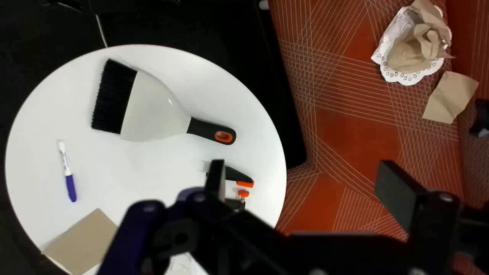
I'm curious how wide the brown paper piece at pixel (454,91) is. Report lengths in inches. Close to 4.6 inches.
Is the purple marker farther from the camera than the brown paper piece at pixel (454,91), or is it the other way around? My answer is the brown paper piece.
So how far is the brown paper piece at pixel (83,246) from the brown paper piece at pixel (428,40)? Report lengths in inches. Estimated: 41.7 inches.
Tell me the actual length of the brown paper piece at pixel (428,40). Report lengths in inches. I'd put the brown paper piece at pixel (428,40) at 4.1 inches.
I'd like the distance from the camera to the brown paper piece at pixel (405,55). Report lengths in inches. 32.9 inches.
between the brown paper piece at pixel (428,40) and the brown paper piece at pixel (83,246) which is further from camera I'd go with the brown paper piece at pixel (428,40).
